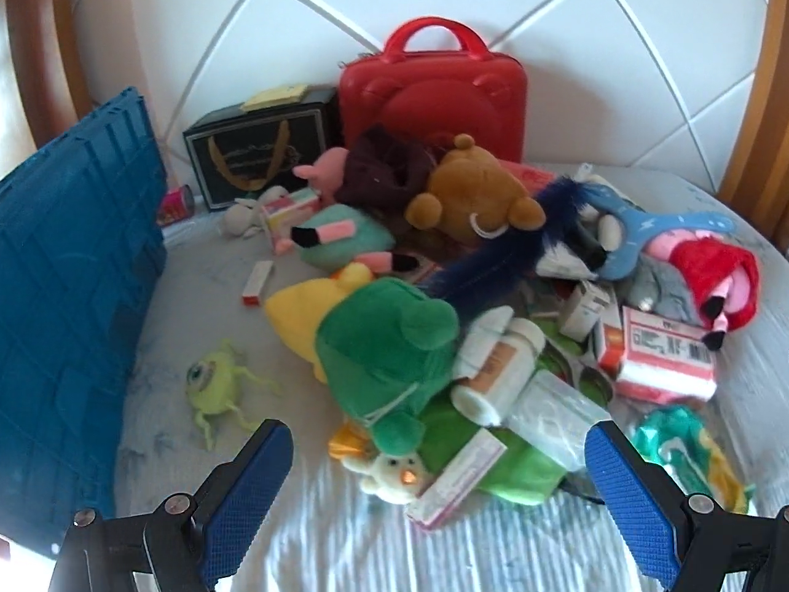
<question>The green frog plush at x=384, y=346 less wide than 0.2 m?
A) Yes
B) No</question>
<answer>A) Yes</answer>
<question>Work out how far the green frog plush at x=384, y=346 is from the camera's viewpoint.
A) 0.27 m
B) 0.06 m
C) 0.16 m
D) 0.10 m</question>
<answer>A) 0.27 m</answer>
